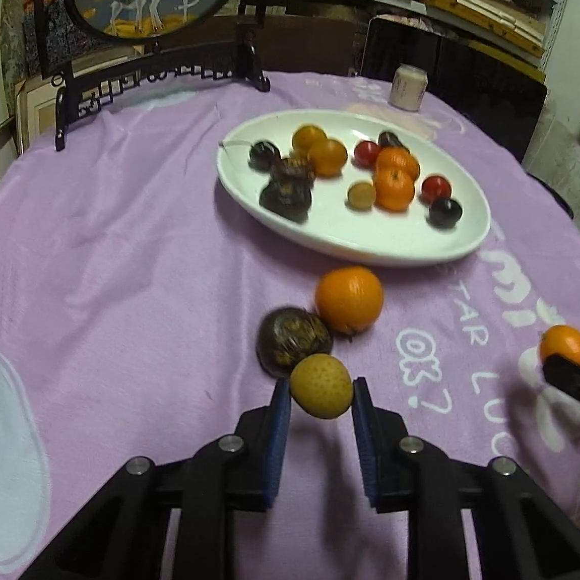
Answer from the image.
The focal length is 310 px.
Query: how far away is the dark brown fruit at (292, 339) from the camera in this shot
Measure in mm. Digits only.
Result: 155
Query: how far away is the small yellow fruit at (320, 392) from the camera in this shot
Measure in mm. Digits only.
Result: 108
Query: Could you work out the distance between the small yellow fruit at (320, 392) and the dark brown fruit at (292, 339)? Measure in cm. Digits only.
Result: 5
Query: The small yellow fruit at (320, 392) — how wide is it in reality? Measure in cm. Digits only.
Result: 2
